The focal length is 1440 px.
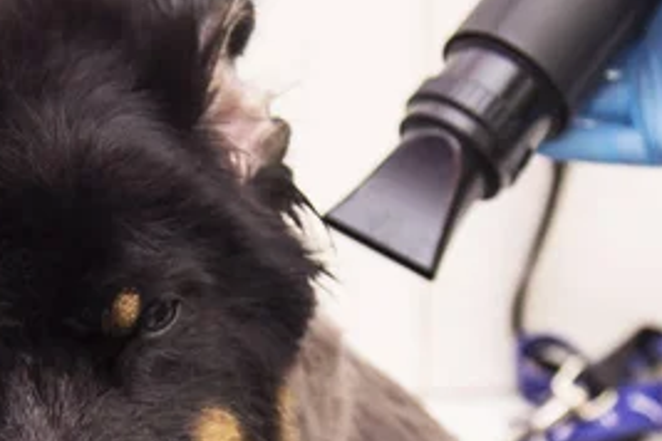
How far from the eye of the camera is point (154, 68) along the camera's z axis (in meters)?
0.75

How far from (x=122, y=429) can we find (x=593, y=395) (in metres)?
1.04

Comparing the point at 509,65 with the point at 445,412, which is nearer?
the point at 509,65

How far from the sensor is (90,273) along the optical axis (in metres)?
0.70

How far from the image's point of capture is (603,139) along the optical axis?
114 centimetres

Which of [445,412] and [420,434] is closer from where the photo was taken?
[420,434]

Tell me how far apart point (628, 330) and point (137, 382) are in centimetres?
117

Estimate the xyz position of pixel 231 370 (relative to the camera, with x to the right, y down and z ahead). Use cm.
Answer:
(-5, 8, 76)

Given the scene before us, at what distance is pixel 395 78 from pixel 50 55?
39.9 inches

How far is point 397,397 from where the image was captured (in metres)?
0.99

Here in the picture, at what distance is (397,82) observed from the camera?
1714 millimetres

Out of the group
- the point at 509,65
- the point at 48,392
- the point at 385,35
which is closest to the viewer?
the point at 48,392

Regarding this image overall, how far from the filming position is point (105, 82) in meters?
0.73

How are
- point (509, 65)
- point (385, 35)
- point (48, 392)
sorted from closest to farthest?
point (48, 392) < point (509, 65) < point (385, 35)

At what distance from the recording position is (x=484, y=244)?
176 cm

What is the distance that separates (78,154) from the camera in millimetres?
702

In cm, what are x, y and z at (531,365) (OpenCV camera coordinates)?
(25, 18, 176)

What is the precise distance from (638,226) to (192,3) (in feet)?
3.66

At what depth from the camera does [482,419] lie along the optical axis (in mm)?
1730

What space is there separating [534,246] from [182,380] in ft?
3.38

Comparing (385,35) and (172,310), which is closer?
(172,310)

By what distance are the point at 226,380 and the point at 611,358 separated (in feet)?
3.40

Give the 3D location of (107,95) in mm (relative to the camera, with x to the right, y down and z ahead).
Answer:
(-112, -63, 728)
